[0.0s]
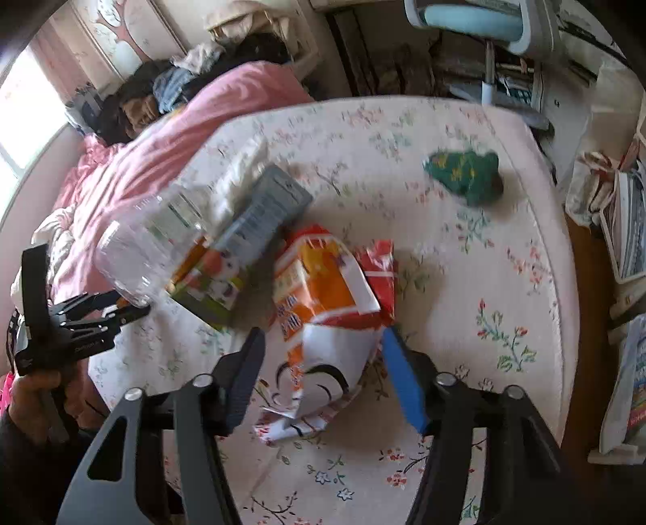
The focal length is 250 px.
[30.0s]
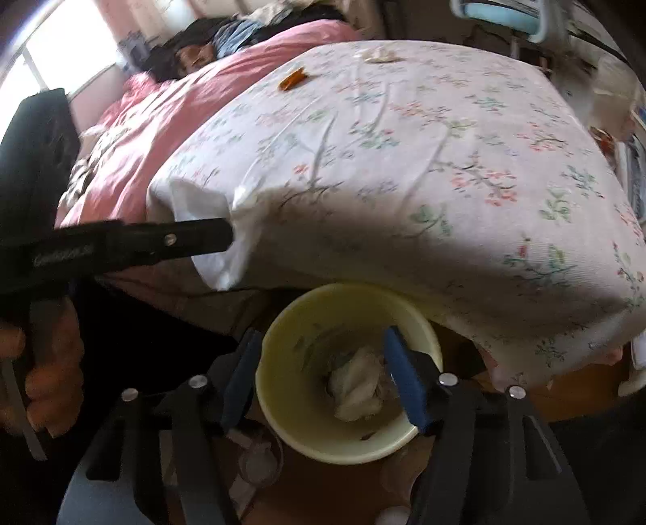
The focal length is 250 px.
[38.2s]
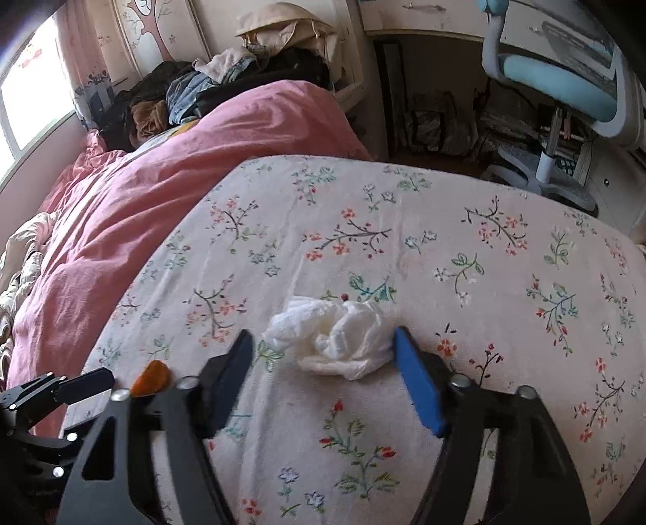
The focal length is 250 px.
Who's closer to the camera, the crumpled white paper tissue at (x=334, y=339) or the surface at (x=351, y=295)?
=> The crumpled white paper tissue at (x=334, y=339), it seems.
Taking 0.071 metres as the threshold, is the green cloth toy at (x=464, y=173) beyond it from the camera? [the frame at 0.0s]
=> Yes
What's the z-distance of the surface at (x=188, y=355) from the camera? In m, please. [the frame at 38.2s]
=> 0.148 metres, roughly.
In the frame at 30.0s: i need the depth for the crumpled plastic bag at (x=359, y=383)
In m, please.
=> It's roughly 0.387 metres from the lens.
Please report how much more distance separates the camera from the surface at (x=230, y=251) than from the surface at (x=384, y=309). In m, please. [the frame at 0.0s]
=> Approximately 0.029 metres.
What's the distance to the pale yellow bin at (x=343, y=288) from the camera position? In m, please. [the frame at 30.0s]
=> Approximately 0.298 metres.
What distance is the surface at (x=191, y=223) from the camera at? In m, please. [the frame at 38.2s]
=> Somewhere near 0.236 metres.
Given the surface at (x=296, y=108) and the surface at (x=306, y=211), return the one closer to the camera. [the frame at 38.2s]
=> Closer: the surface at (x=306, y=211)
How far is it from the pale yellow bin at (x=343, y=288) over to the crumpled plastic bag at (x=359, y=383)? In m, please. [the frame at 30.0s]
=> About 0.194 metres, straight-line.
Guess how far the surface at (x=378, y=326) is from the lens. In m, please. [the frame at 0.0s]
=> Depth: 0.126 metres.
